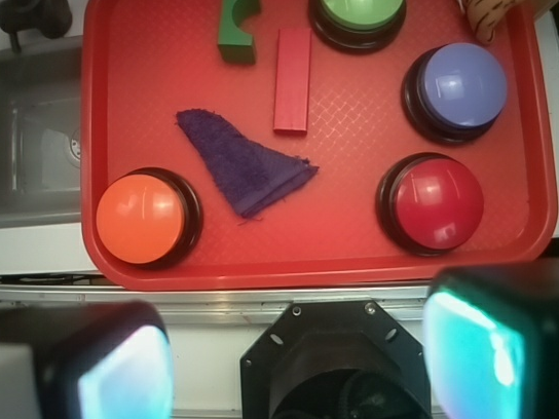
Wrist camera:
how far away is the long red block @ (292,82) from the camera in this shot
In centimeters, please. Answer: 28.5 centimeters
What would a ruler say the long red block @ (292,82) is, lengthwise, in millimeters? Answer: 92 millimeters
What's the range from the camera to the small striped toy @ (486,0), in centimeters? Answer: 26.9 centimeters
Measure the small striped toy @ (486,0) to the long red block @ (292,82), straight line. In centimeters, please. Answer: 17.7 centimeters
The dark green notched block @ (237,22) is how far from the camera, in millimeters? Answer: 292 millimeters
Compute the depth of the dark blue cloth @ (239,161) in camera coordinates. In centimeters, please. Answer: 28.5 centimeters
